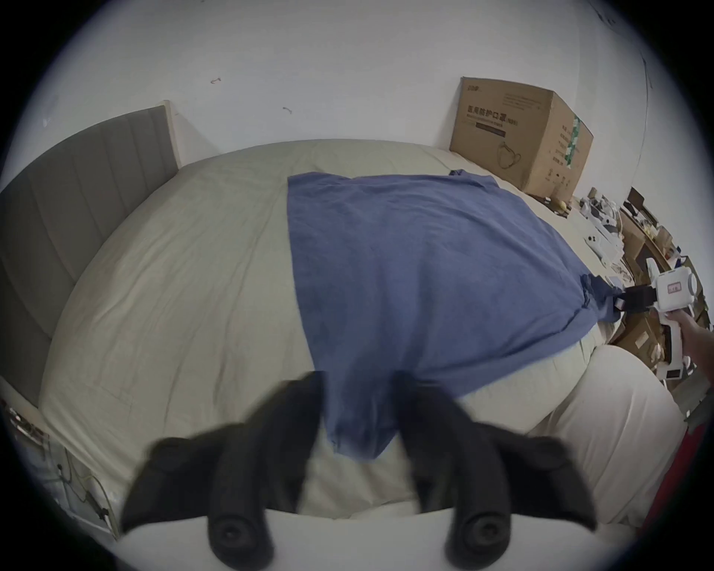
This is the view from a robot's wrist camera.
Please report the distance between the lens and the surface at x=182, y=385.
About 13.0 cm.
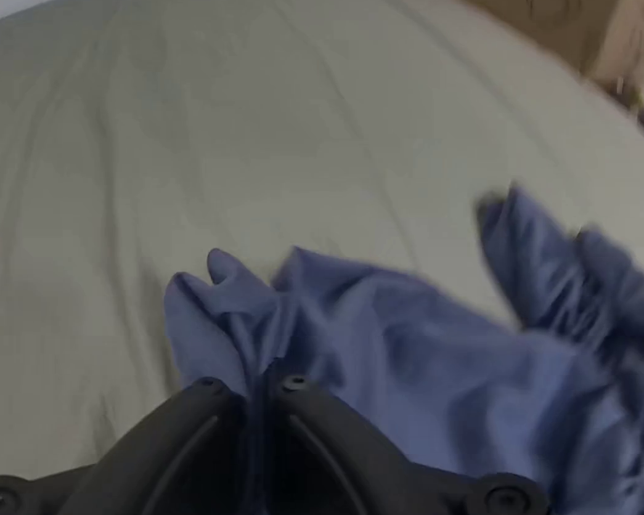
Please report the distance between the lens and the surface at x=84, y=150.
About 22.0 cm.
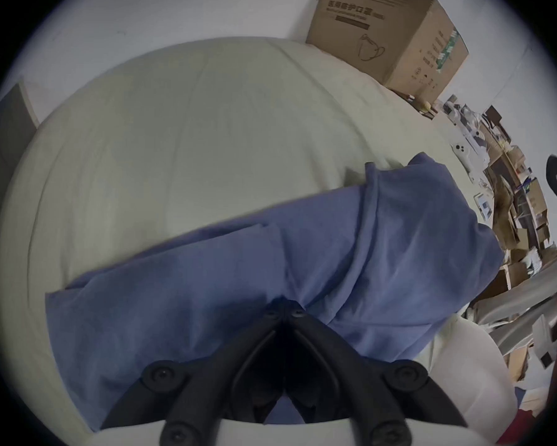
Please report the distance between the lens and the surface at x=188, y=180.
About 13.4 cm.
